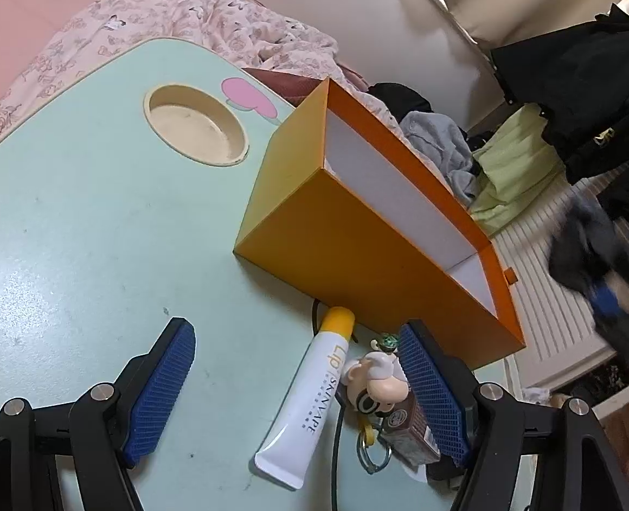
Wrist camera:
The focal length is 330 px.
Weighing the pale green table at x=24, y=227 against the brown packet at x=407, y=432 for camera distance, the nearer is the pale green table.
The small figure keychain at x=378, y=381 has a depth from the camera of 147 millimeters.
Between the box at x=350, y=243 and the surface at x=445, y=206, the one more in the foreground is the box at x=350, y=243.
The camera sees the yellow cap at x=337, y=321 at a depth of 174 millimeters.
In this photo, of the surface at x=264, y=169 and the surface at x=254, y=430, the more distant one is the surface at x=264, y=169.
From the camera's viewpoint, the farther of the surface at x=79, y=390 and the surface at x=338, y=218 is the surface at x=338, y=218.
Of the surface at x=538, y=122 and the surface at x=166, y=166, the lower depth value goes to the surface at x=166, y=166.
